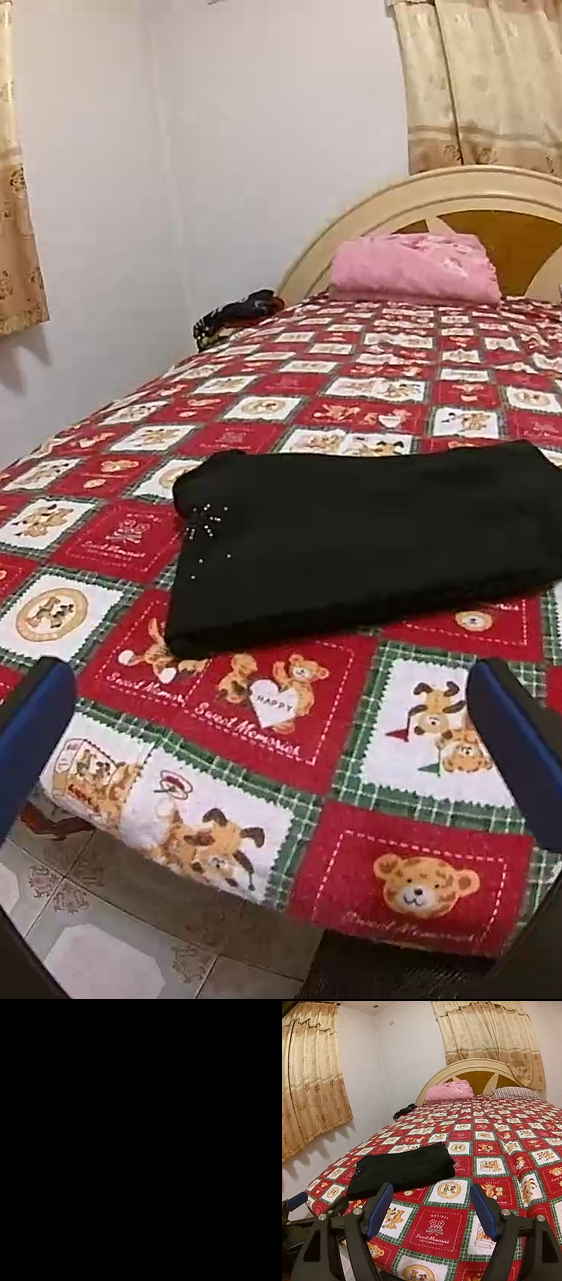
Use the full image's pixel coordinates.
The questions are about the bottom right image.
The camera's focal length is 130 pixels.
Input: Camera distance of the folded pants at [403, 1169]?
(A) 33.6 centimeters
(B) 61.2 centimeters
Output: A
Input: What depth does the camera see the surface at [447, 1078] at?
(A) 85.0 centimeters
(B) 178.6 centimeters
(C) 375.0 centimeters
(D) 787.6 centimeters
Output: B
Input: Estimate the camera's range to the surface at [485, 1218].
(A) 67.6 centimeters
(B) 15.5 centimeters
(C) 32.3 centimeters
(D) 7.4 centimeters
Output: D
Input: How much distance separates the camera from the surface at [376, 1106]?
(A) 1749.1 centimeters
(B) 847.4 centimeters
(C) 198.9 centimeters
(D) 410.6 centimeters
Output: C
